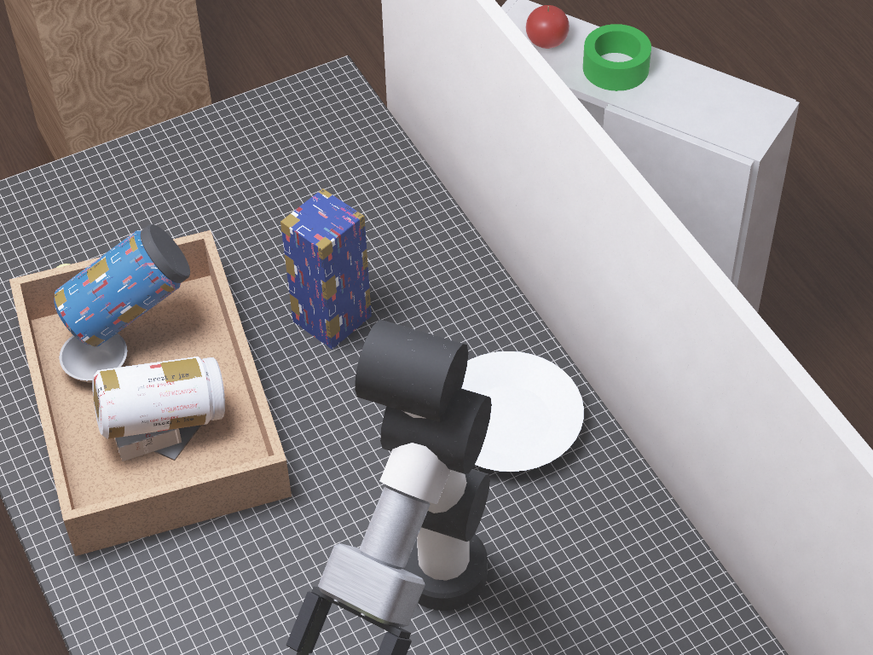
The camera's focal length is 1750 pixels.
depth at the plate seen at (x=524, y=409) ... 7 ft
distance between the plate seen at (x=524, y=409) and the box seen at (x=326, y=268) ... 1 ft
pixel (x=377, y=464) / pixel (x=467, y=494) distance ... 1 ft
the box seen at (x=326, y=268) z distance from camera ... 7 ft
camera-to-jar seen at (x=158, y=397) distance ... 7 ft
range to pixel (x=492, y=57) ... 7 ft
